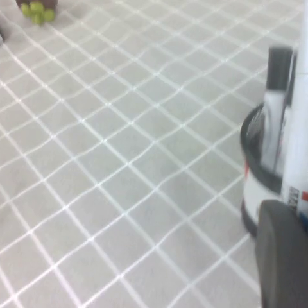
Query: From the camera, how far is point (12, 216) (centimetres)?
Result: 32.0 cm
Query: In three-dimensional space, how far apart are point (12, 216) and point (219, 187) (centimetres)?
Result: 17.0 cm
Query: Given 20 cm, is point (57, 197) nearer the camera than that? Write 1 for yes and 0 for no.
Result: 0
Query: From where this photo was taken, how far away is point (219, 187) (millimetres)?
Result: 311 mm
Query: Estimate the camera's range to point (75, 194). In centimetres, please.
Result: 32.6 cm
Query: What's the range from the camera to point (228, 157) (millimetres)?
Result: 331 mm
